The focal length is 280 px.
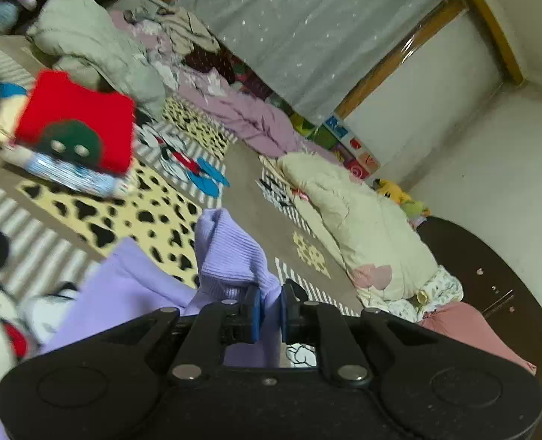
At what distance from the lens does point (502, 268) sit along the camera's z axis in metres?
0.997

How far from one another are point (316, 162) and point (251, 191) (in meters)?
0.454

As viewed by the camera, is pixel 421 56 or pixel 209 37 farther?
pixel 421 56

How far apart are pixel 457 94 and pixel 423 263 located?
1.447m

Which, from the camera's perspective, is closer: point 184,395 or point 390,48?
point 184,395

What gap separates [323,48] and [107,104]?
4.606 feet

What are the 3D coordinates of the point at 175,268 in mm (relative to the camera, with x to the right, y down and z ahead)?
(-140, 70, 389)

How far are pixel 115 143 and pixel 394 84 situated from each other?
1.781 m

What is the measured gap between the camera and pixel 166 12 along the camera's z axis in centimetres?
105.4

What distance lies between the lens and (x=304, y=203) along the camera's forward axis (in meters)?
1.077

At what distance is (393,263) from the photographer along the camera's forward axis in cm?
95.4

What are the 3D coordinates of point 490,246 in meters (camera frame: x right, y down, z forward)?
(1.161, 0.134, 1.142)

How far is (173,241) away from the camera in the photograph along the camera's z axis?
429 mm

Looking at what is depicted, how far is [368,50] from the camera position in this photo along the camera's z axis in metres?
1.340

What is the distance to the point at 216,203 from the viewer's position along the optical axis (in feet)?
2.055

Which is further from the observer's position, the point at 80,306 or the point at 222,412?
the point at 80,306

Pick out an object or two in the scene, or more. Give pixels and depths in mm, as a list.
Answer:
- folded red garment (77, 122): 291 mm
- cream quilt (362, 227): 979 mm
- dark round table (502, 283): 950 mm
- ribbed sleeve cuff (228, 257): 158 mm

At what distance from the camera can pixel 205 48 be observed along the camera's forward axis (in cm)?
119.1
